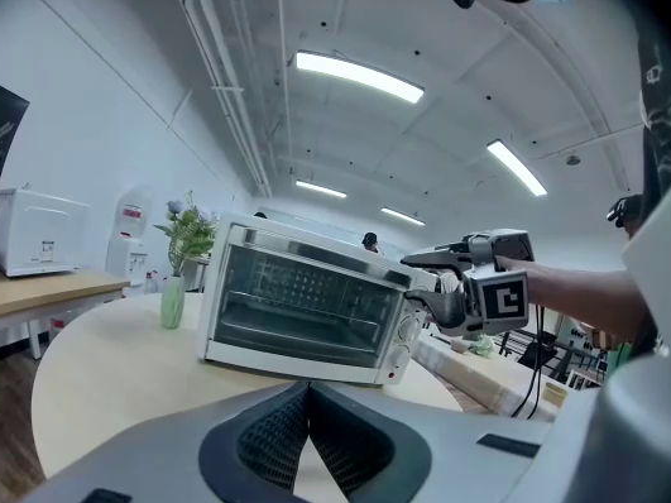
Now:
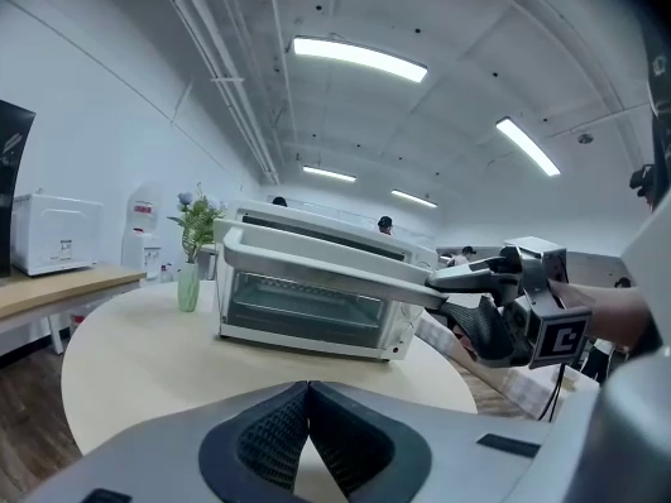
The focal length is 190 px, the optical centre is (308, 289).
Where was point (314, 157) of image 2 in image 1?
[306, 172]
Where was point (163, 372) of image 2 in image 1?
[142, 397]
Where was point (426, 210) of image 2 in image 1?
[414, 228]
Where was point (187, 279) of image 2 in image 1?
[172, 294]
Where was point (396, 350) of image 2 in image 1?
[391, 375]
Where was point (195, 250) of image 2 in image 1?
[181, 263]
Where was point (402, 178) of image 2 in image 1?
[392, 196]
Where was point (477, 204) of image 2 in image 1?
[463, 222]
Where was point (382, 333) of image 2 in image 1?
[377, 357]
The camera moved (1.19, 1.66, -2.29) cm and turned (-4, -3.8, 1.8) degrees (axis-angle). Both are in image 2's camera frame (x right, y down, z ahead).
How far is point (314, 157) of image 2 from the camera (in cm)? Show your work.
Match in image 1: (306, 172)
Lens distortion: too large to triangulate
Depth ≈ 516.4 cm
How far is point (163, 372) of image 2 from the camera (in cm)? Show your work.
Match in image 1: (142, 397)
Lens distortion: too large to triangulate
Depth ≈ 25.7 cm
